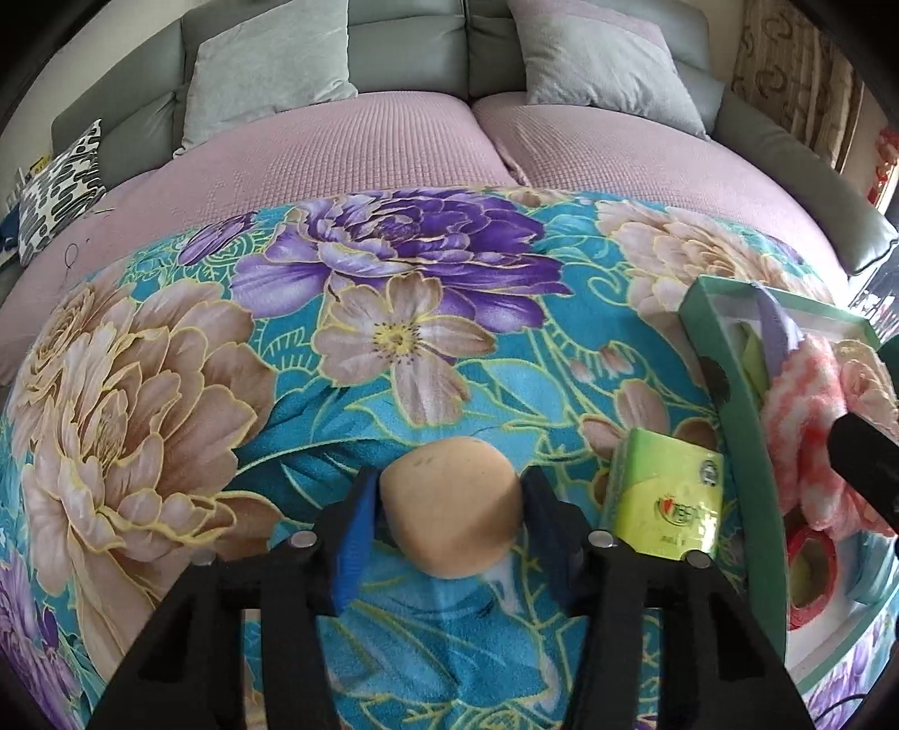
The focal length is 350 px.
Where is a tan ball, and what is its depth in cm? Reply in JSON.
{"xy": [450, 497], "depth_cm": 10.6}
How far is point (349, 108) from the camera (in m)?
0.40
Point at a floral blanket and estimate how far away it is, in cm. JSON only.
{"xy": [207, 391], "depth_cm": 14.4}
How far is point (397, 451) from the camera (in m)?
0.13
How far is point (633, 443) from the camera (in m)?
0.11
